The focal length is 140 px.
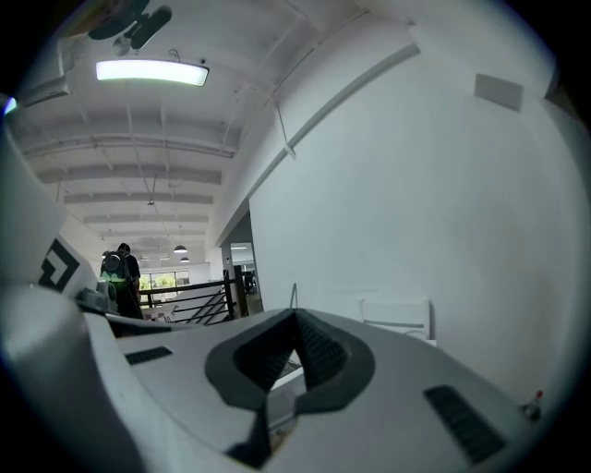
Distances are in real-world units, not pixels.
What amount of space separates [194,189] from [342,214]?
4326 mm

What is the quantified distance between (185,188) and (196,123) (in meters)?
2.217

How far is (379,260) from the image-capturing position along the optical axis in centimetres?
63.4

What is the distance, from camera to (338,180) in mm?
813

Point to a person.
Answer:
[119, 272]

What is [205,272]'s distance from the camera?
526.8cm

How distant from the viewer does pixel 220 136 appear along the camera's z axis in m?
1.964

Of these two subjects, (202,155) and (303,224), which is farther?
(202,155)

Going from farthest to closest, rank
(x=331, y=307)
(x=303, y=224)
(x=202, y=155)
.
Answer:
(x=202, y=155)
(x=303, y=224)
(x=331, y=307)

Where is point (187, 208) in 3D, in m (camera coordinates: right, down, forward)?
(-3.691, -0.994, 3.964)

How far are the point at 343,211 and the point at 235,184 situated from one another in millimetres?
2098

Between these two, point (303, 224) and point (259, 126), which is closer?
point (303, 224)

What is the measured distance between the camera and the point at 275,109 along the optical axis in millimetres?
1252

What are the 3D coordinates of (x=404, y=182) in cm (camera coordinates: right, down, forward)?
(50.1, -25.9, 53.5)

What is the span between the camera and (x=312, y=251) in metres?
0.985

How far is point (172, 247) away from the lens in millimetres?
4776

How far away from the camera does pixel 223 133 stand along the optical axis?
6.497ft

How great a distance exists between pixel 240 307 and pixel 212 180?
3080 millimetres
